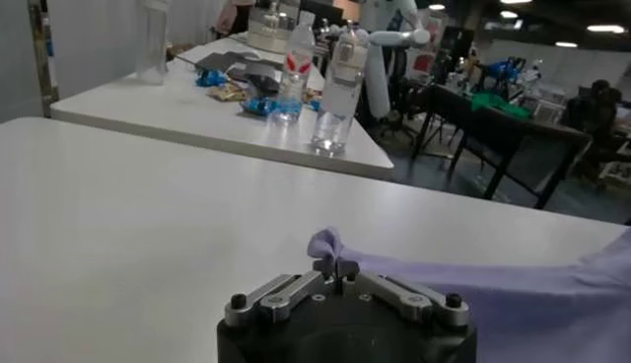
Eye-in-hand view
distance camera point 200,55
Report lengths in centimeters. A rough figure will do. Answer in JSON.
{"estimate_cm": 124}

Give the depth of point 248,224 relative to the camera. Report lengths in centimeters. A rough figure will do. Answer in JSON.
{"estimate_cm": 35}

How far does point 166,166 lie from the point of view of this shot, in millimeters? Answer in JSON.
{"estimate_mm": 418}

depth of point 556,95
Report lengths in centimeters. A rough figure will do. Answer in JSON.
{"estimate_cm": 629}

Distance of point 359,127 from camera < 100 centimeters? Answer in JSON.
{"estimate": true}

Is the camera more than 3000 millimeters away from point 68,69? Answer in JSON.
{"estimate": false}

